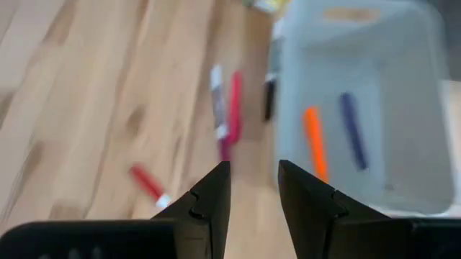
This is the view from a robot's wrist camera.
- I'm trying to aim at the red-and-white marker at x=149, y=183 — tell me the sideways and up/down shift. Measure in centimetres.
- Left by 10.4 cm and down by 8.7 cm
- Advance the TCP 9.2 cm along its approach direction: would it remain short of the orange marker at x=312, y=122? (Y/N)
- Y
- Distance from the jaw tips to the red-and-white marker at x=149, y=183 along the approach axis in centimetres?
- 11.9 cm
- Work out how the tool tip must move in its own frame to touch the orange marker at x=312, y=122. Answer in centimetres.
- Right by 7.6 cm, down by 2.8 cm and forward by 15.3 cm
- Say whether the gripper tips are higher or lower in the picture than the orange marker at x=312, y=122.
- Lower
